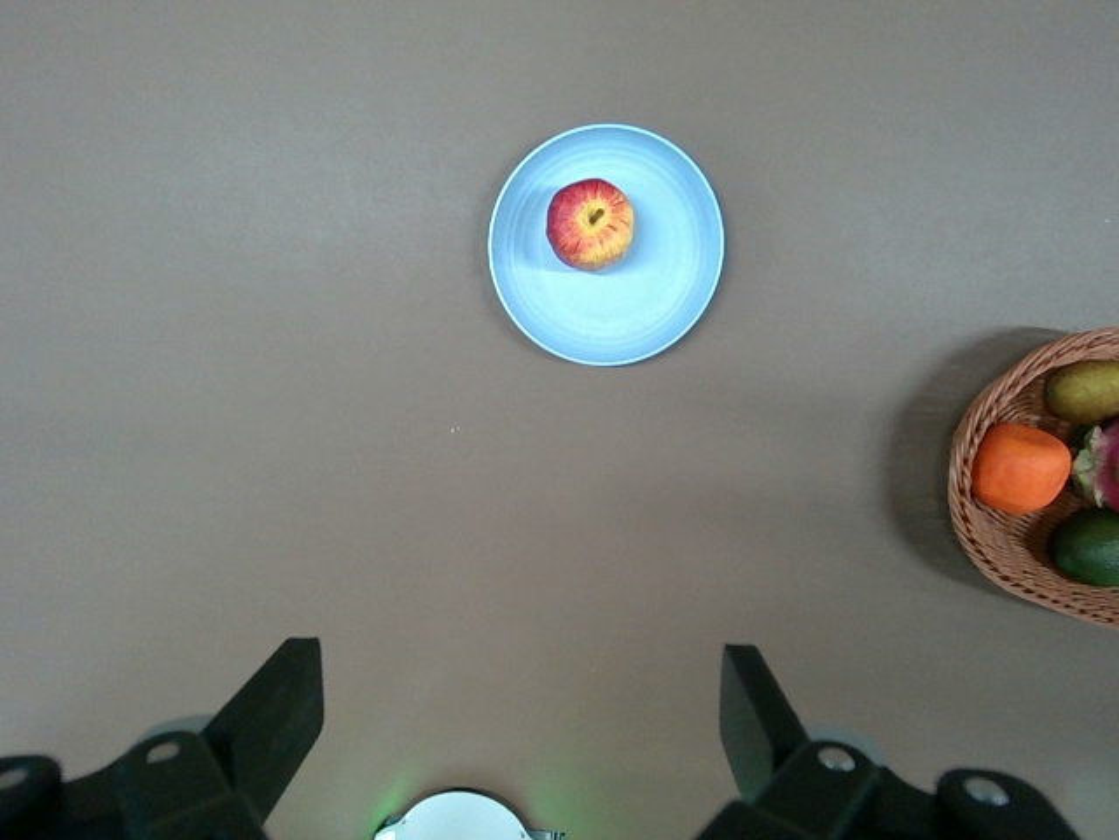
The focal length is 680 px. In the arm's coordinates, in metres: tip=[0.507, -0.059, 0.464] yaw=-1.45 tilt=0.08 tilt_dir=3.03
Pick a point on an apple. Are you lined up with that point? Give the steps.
Apple: pixel (588, 210)
Going straight down, the gripper lands at: (563, 409)
Error right in the image ≈ 0.024 m
Error up in the image ≈ 0.165 m
Image right, in the arm's axes = (cos(yaw), sin(yaw)) = (cos(-1.45), sin(-1.45)) = (0.121, -0.993)
Image up, in the arm's axes = (-sin(yaw), cos(yaw)) = (0.993, 0.121)
Move = error right × image right + error up × image up = 0.024 × (0.121, -0.993) + 0.165 × (0.993, 0.121) = (0.167, -0.004) m
New position = tip + move = (0.507, -0.059) + (0.167, -0.004) = (0.674, -0.063) m
Distance to move = √(0.167² + (-0.004)²) = 0.167 m
Lined up (within 0.02 m)? 0.167 ≥ 0.02, so no
